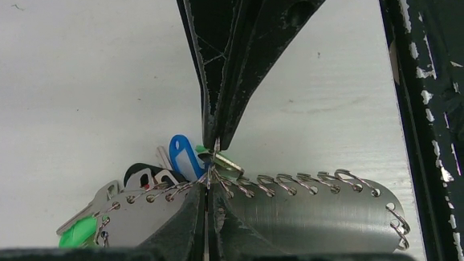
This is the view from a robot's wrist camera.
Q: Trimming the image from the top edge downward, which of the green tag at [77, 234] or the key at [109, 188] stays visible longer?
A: the green tag
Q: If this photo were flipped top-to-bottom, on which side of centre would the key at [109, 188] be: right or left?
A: left
